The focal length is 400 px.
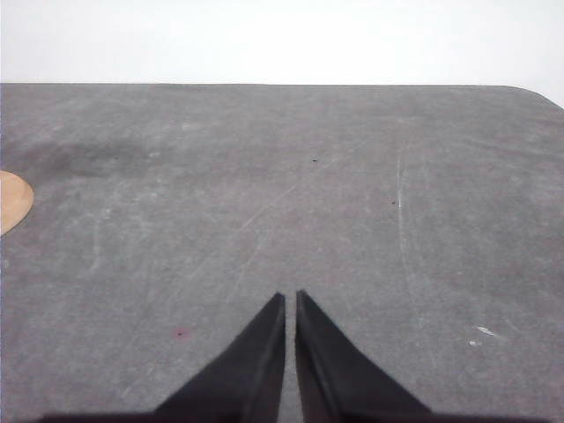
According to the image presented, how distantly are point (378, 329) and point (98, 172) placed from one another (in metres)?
0.33

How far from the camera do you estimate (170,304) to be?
0.887ft

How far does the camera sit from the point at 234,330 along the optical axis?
0.25 metres

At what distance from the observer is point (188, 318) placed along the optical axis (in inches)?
10.27

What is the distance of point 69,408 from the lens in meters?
0.21

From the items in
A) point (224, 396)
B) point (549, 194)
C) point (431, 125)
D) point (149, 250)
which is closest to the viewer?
point (224, 396)

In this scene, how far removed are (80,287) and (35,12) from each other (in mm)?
573

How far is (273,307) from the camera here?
11.3 centimetres

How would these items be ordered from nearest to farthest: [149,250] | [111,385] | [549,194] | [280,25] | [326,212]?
1. [111,385]
2. [149,250]
3. [326,212]
4. [549,194]
5. [280,25]

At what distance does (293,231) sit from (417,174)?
0.549ft

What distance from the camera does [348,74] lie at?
26.79 inches

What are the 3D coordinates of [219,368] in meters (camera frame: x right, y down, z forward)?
(-0.014, 0.032, 0.080)

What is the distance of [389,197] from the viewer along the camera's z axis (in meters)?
0.38

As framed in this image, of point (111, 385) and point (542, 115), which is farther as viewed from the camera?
point (542, 115)

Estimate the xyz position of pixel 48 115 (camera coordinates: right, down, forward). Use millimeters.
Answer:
(-336, -132, 559)

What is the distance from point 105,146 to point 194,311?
0.978ft

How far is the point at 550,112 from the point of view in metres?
0.58

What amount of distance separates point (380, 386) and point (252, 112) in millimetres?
536

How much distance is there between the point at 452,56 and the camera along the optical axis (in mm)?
661

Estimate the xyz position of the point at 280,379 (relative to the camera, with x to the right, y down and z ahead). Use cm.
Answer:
(-0.2, 4.5, 10.6)

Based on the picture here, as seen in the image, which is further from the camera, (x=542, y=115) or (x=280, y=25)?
(x=280, y=25)

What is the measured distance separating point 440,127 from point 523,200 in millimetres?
182
